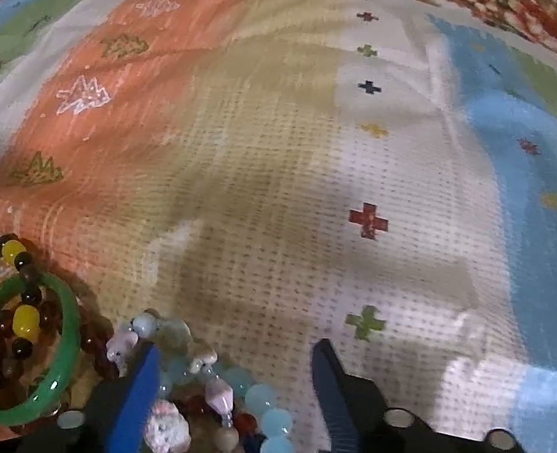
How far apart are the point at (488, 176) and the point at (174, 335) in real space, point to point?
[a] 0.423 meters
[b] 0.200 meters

[b]

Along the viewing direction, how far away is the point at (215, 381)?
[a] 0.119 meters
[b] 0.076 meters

[a]

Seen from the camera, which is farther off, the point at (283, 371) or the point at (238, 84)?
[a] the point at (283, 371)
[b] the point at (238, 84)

[b]

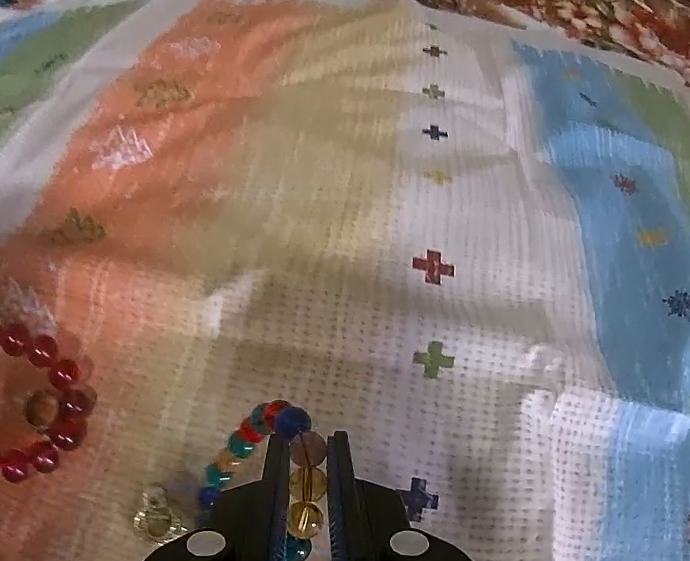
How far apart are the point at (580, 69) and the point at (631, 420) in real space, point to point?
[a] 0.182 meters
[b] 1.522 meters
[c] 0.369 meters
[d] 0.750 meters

[c]

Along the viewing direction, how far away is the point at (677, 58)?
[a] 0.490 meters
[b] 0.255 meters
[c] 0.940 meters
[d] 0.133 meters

[a]

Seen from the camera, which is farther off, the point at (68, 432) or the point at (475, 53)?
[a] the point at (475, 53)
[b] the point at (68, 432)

[a]

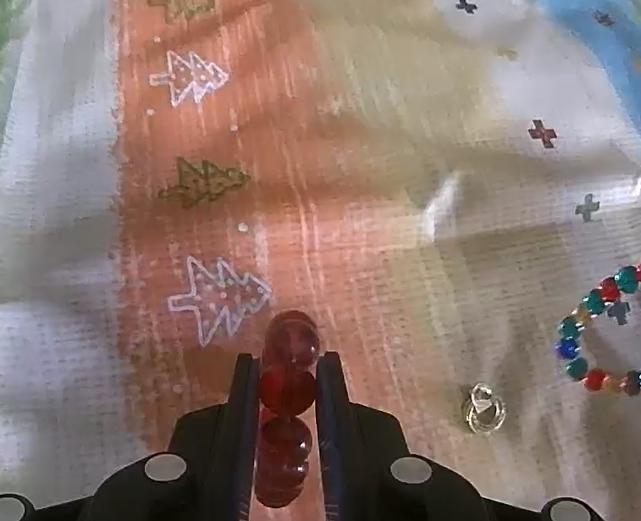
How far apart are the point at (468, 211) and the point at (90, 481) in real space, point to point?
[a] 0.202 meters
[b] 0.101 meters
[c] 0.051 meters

[a]

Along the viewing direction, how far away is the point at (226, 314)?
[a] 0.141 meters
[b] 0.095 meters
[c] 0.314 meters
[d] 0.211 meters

[d]

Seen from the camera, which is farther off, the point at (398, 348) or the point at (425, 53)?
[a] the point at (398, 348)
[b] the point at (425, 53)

[b]

